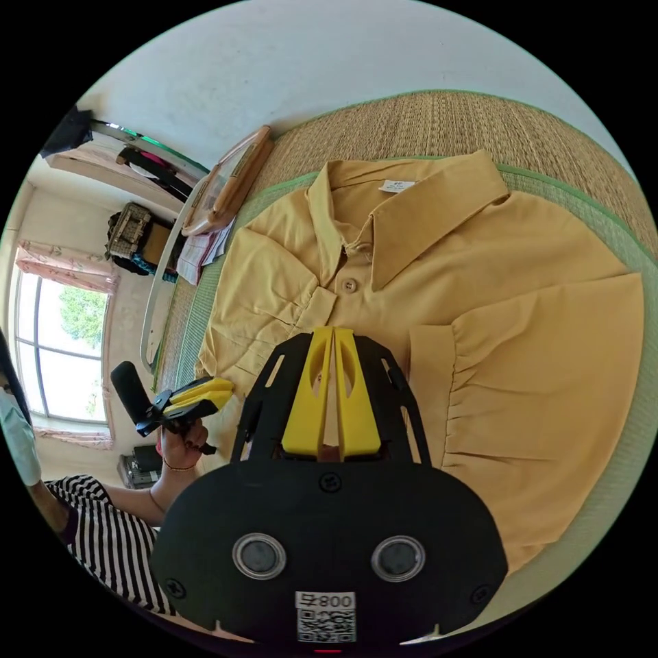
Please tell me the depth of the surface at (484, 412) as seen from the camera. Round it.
That's 4 in.
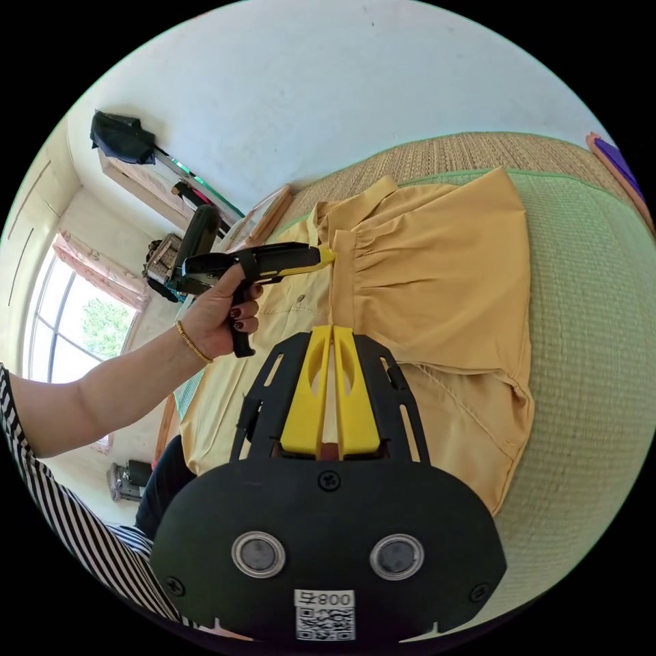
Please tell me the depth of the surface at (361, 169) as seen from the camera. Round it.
That's 17 in.
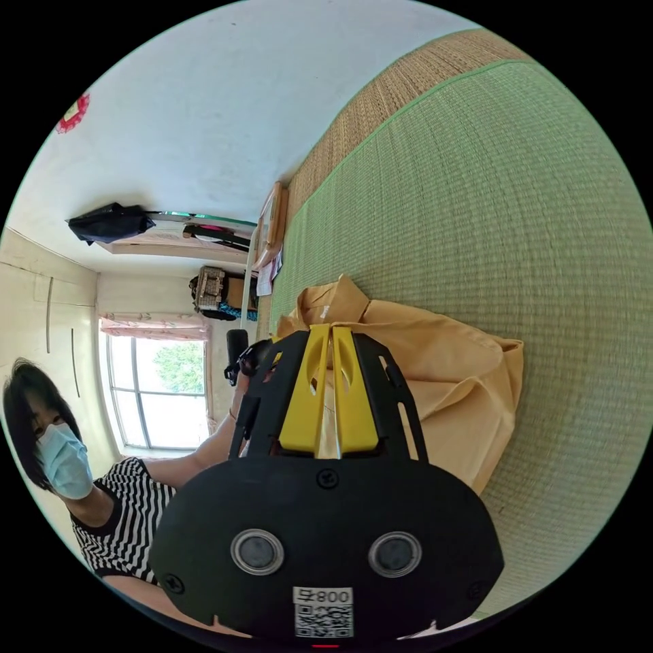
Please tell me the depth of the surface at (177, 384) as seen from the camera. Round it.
That's 99 in.
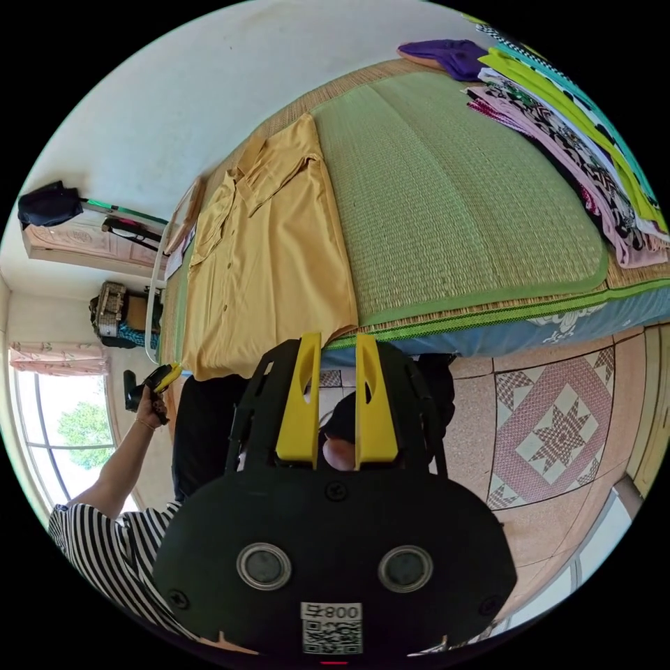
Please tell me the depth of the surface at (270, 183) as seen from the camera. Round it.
That's 14 in.
